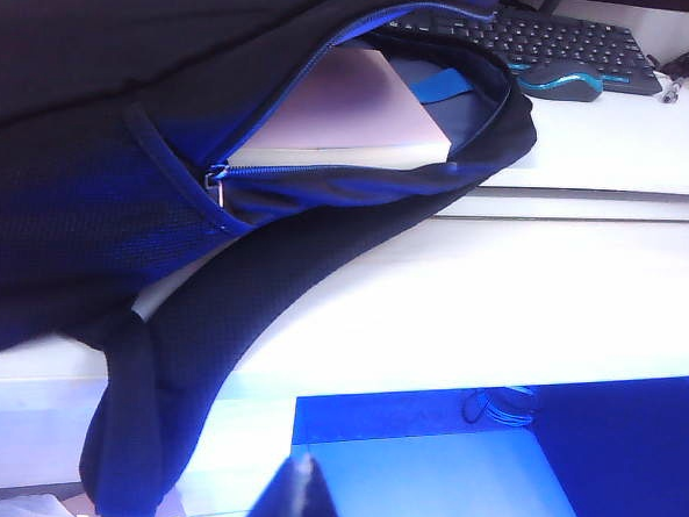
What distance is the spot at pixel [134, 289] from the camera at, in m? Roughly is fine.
The depth is 0.29 m.
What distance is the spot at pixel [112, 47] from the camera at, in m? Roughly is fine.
The depth is 0.28 m.
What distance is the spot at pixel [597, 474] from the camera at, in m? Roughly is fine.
The depth is 1.00 m.
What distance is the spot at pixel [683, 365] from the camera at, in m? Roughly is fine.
The depth is 0.36 m.
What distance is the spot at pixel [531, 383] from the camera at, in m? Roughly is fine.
The depth is 0.35 m.
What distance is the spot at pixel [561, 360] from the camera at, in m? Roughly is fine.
The depth is 0.34 m.
